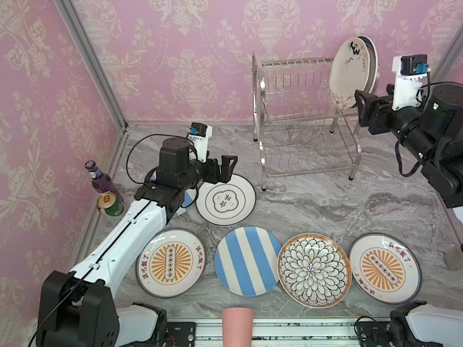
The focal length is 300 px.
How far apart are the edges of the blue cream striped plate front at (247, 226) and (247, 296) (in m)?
0.197
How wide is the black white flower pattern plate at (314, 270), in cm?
20.5
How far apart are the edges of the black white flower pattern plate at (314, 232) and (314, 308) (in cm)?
20.2
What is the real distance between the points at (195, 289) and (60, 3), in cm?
89.3
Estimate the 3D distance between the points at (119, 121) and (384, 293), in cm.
111.7
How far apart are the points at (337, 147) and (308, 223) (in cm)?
32.7
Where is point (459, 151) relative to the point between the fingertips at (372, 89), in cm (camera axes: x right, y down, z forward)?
6.6, 12.9, -16.6
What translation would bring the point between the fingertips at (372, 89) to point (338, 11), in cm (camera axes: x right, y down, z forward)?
1.4, -29.4, 28.7
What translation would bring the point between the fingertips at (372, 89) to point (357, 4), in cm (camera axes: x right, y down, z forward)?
6.5, -31.0, 27.0
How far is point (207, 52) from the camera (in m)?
1.023
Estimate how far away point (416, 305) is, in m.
0.666
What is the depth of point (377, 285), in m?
0.830
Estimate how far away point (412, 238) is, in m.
0.927
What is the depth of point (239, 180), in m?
1.034
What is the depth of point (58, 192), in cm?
87.9
